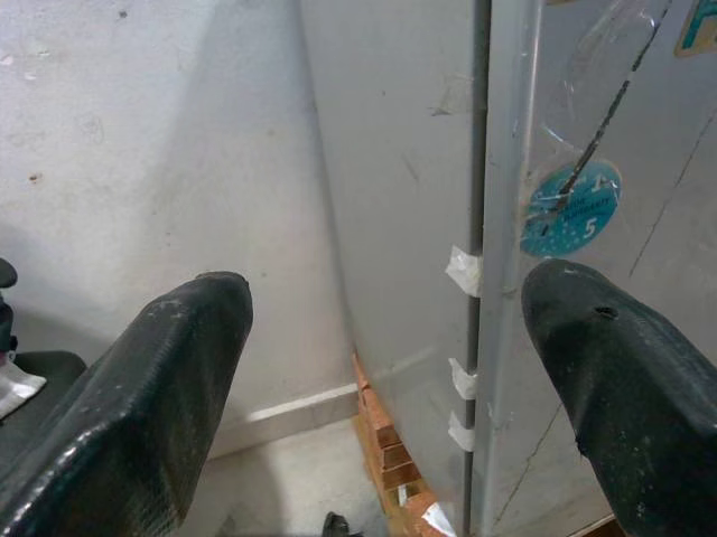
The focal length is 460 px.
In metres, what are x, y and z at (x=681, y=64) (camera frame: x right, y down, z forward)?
(0.189, -0.120, 0.270)

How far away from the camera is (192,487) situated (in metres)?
0.075

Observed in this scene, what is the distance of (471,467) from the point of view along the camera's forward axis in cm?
49.7

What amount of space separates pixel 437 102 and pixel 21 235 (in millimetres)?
702

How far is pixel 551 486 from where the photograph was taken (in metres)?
0.500

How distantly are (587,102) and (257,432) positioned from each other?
0.957 meters

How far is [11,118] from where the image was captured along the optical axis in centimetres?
62.6

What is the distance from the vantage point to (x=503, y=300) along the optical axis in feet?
1.067

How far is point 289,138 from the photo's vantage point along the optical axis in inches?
29.28

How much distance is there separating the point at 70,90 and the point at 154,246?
261 millimetres

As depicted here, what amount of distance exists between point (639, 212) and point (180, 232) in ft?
2.228

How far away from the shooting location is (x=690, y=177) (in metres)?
0.322

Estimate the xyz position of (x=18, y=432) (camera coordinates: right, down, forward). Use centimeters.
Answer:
(-43.5, 21.0, 57.4)

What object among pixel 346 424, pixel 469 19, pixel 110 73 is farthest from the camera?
pixel 346 424

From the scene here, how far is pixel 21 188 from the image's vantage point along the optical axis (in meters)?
0.675

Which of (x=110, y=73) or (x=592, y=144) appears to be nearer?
(x=592, y=144)

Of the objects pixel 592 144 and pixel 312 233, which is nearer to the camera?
pixel 592 144

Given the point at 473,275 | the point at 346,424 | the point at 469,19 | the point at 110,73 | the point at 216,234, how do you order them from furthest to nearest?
1. the point at 346,424
2. the point at 216,234
3. the point at 110,73
4. the point at 473,275
5. the point at 469,19

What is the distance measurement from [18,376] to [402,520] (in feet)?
2.046

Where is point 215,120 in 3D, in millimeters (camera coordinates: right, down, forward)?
(-226, -226, 701)

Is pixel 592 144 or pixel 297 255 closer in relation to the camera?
pixel 592 144

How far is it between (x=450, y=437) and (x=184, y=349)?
1.635 ft

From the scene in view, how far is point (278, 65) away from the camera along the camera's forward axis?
0.683m
